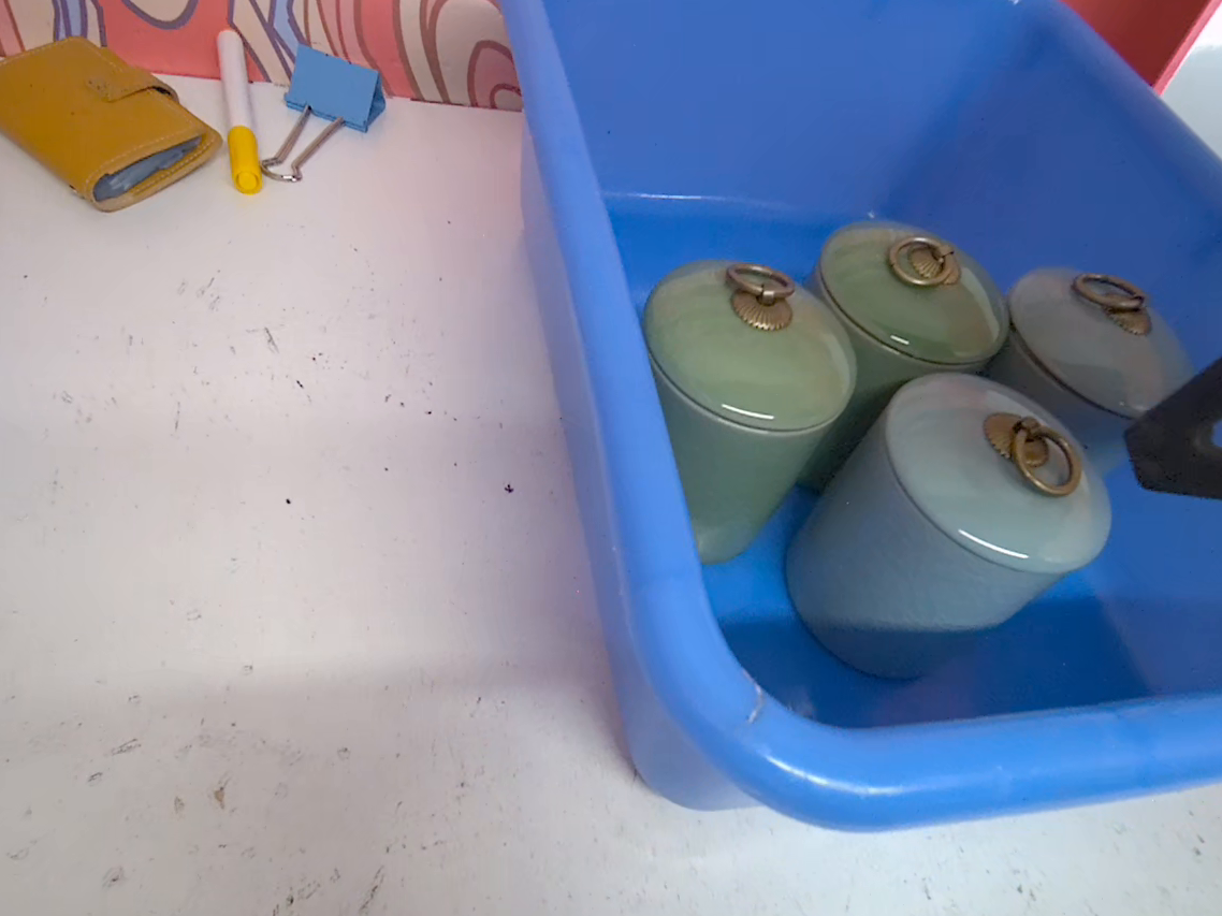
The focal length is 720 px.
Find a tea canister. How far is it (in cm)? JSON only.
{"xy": [964, 512], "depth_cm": 22.8}
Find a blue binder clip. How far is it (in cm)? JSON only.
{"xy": [334, 87], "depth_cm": 42.5}
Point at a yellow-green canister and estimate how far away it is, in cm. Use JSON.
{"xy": [914, 297], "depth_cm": 27.7}
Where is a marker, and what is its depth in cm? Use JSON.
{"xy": [241, 136], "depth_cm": 38.5}
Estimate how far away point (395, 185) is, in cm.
41.2
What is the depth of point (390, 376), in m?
0.337
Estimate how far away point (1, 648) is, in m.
0.246
